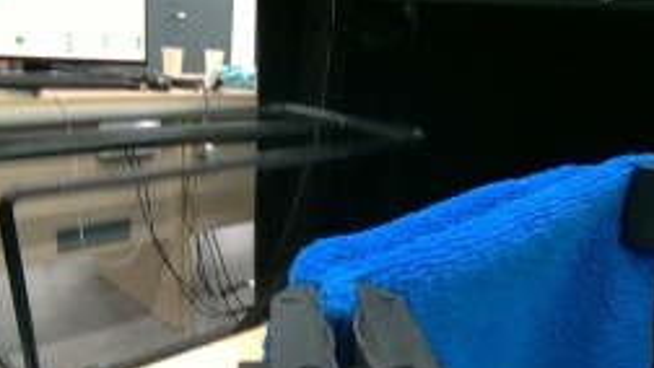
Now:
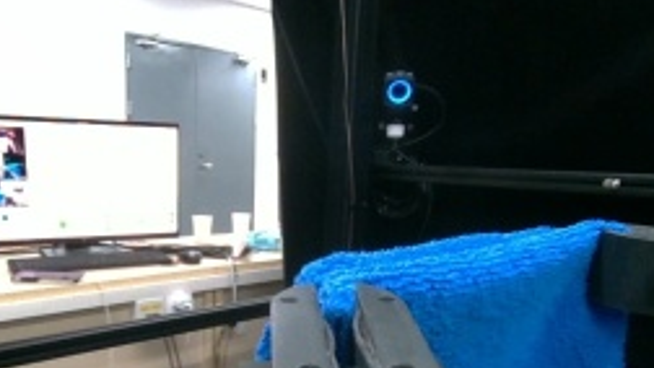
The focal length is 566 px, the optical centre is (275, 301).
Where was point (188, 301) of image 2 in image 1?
[156, 127]
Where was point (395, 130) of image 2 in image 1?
out of view
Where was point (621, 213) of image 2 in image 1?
[611, 33]
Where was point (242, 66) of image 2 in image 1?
out of view
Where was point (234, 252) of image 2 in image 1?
[206, 84]
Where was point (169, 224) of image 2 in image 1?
[137, 50]
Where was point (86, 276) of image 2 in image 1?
[47, 91]
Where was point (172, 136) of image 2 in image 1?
out of view
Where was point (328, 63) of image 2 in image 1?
out of view
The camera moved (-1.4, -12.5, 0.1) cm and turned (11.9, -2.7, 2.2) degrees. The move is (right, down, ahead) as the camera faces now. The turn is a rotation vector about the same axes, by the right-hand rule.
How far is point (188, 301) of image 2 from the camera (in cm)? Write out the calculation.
Same point in image 1: (156, 127)
Lens distortion: small
With the camera's turn undone = (156, 127) rotated by (-11.9, 2.7, -2.2) degrees = (184, 254)
Disparity in y = 254 − 301 = -47 px
Pixels from centre = 254 − 301 = -47 px
Depth = (focal length × move down − pixels from centre × move ahead) / disparity = (566 × (-12.5) − (-47) × 0.1) / (-47) = (-7075 − (-4.7)) / (-47) = -7070.3 / (-47) = 150.4 cm
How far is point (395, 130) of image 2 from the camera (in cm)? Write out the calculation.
Same point in image 1: out of view, so can't triangulate
Depth ≈ 141.1 cm
